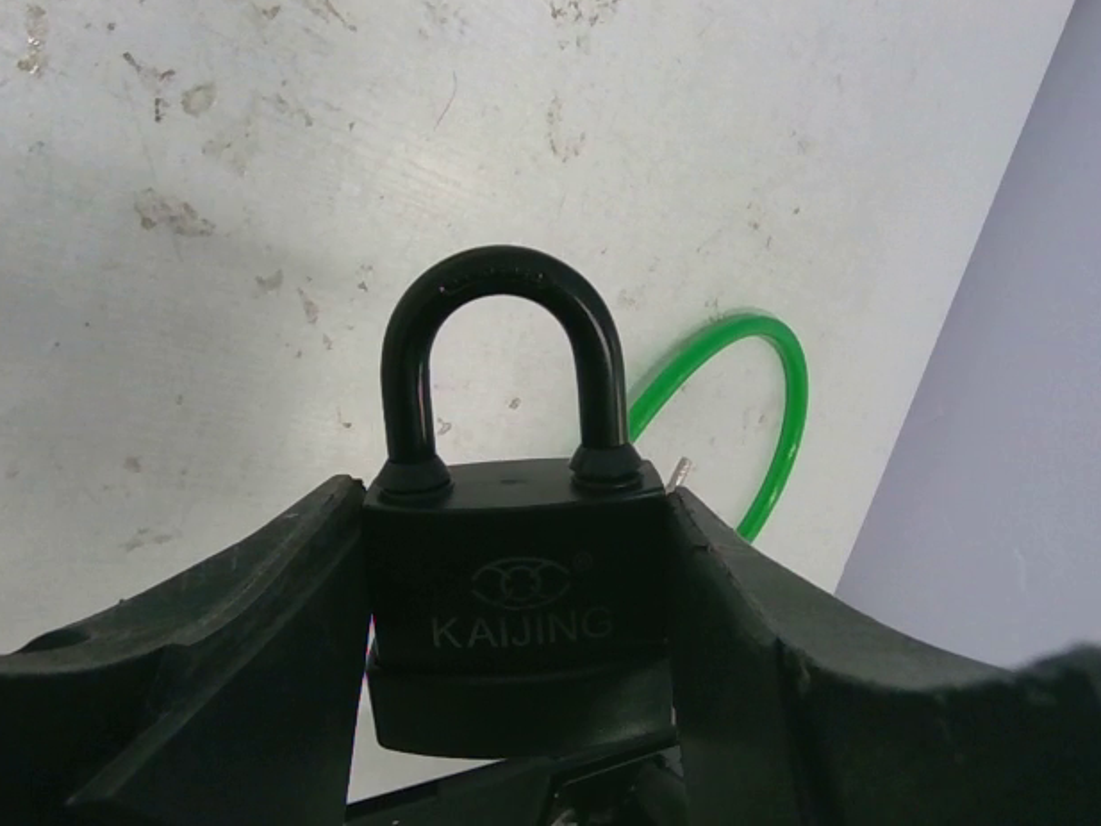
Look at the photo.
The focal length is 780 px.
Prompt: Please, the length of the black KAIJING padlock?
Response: 0.085m

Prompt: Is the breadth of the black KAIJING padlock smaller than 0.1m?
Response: Yes

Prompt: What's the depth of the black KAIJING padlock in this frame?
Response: 0.124m

